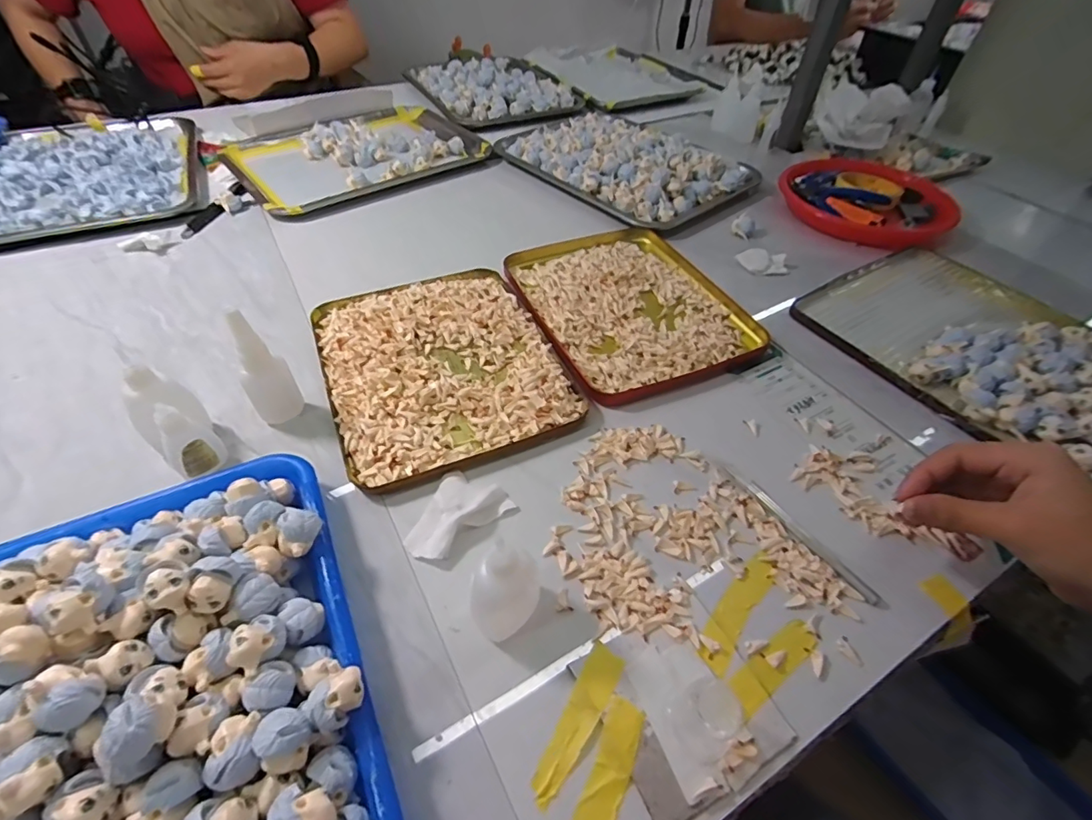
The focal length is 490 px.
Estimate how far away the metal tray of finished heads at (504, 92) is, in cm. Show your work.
Edges: (405, 74), (584, 105)
Actual size ~ 35.1 cm
Apparent size = sqrt((584 - 405)**2 + (105 - 74)**2) = 182 px
Depth = focal length * actual size / apparent size = 490 * 35.1 / 182 = 94.5 cm
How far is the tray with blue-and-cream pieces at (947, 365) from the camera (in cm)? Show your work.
Edges: (792, 304), (1091, 456)
Actual size ~ 32.9 cm
Apparent size = sqrt((1091 - 792)**2 + (456 - 304)**2) = 335 px
Depth = focal length * actual size / apparent size = 490 * 32.9 / 335 = 48.1 cm
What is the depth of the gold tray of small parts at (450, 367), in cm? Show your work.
Edges: (344, 464), (587, 399)
Actual size ~ 23.2 cm
Apparent size = sqrt((587 - 344)**2 + (464 - 399)**2) = 252 px
Depth = focal length * actual size / apparent size = 490 * 23.2 / 252 = 45.1 cm
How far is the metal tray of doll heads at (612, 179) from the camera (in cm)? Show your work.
Edges: (495, 144), (760, 181)
Actual size ~ 40.2 cm
Apparent size = sqrt((760 - 495)**2 + (181 - 144)**2) = 268 px
Depth = focal length * actual size / apparent size = 490 * 40.2 / 268 = 73.5 cm
